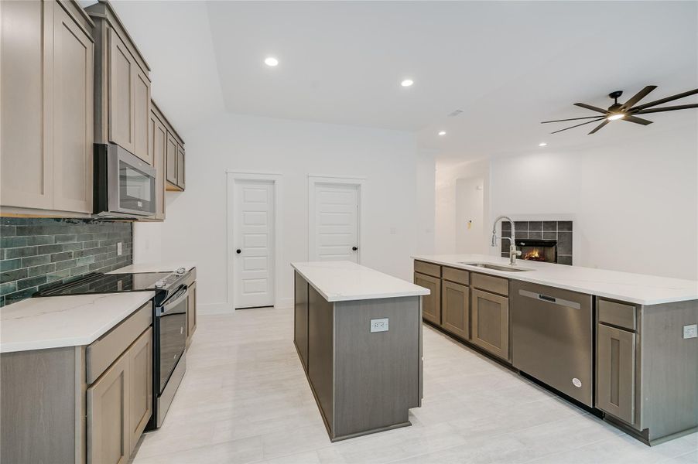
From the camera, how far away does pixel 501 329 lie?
260 cm

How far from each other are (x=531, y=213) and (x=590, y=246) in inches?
45.9

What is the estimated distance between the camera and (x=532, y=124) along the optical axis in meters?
4.76

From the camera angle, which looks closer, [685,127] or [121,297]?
[121,297]

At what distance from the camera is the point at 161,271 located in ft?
8.59

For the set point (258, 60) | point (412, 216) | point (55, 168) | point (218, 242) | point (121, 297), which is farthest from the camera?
point (412, 216)

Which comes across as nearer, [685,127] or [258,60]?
[258,60]

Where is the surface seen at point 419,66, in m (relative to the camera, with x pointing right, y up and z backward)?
(0.71, 1.68, -3.08)

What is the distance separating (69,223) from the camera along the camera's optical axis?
208 cm

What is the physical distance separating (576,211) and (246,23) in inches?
250

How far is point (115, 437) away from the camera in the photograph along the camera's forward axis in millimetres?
1332

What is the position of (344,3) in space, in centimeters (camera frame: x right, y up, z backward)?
(-3, 165, -217)

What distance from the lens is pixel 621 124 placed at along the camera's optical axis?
460 centimetres

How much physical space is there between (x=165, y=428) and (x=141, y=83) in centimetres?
231

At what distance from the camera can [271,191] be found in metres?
4.59

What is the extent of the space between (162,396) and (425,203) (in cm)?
544

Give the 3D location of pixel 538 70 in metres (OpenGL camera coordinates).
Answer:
(1.95, 1.66, -3.10)

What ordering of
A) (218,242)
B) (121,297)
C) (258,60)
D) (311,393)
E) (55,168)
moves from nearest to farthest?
1. (55,168)
2. (121,297)
3. (311,393)
4. (258,60)
5. (218,242)

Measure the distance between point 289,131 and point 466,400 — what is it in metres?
4.08

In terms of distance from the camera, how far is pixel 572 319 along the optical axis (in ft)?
6.61

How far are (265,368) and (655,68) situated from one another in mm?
4737

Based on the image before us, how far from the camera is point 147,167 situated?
220cm

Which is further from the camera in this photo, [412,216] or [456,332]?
[412,216]
